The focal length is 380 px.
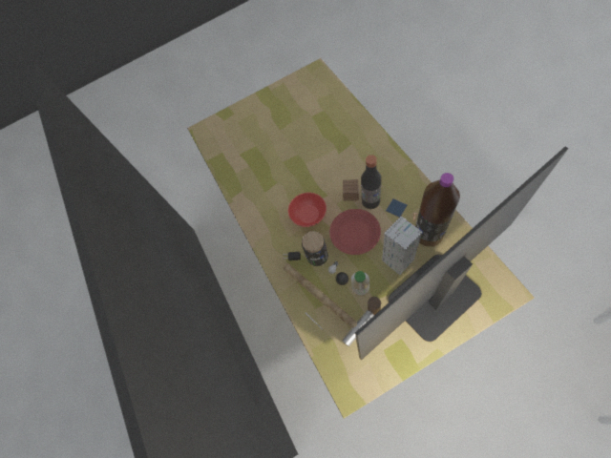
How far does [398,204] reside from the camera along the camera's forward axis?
1.226 meters

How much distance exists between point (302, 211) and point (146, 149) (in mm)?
1542

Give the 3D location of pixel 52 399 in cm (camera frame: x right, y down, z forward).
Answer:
(-118.0, 79.6, 179.0)

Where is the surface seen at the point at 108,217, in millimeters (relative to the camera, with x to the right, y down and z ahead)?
(-504, -30, 979)

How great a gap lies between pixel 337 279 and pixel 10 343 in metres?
1.845

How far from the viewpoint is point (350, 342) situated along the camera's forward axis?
104.9cm

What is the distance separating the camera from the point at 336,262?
115.9 cm

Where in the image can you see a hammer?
(330,304)

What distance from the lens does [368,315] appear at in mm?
1068

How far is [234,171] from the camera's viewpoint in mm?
1386

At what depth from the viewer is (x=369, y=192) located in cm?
114.4

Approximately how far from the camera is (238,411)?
1.117 meters

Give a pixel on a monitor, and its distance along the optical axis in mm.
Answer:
(467, 291), 1072 mm

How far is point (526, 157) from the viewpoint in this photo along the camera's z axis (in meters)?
1.964

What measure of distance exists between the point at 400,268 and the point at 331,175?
0.418 meters

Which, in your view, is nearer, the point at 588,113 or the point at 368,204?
the point at 368,204

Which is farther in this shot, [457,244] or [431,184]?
[431,184]

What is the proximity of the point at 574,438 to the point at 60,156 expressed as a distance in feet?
6.307

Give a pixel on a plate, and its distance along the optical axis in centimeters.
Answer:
(355,231), 120.8 centimeters

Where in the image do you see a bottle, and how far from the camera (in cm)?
(370, 184), 111.0 cm

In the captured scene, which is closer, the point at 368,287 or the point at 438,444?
the point at 368,287
